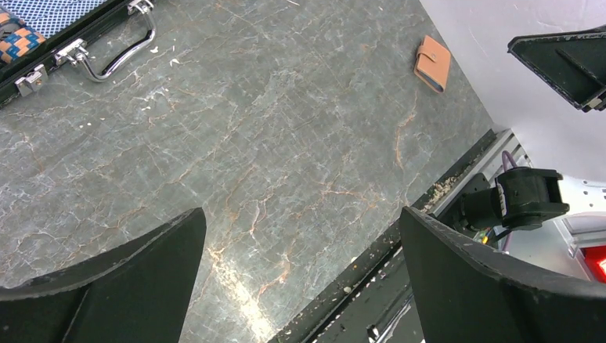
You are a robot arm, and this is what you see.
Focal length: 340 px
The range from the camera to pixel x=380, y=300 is 449 mm.
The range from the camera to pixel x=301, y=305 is 394 mm.
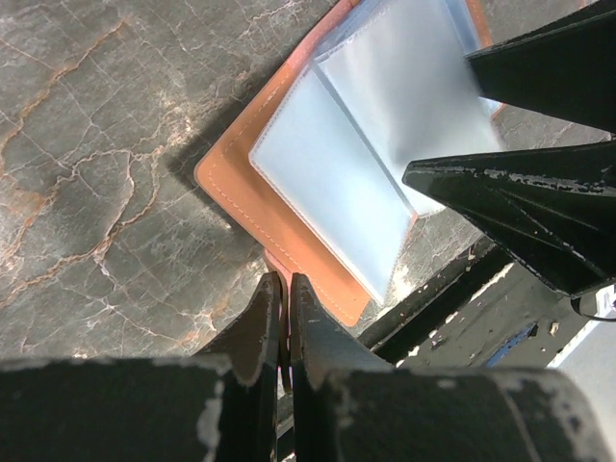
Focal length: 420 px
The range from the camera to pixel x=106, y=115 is 137 mm.
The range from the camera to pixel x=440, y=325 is 256 mm.
